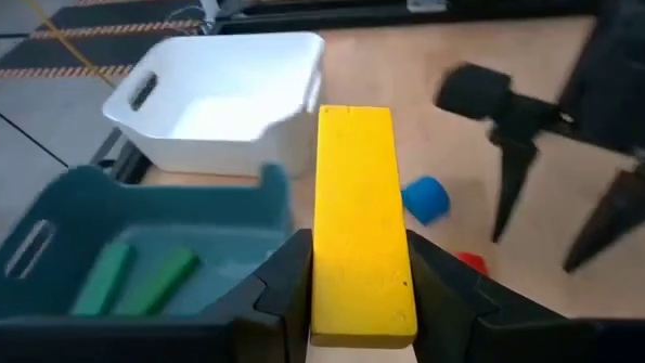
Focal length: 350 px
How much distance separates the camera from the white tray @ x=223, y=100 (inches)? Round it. around 17in
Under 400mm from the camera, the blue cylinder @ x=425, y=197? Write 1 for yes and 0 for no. 1
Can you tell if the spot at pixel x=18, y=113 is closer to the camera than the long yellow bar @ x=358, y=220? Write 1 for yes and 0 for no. 0
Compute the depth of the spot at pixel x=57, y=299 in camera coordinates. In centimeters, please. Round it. around 28cm
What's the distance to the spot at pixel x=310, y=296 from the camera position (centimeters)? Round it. around 9cm
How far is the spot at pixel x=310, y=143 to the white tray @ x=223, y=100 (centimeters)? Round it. around 16cm
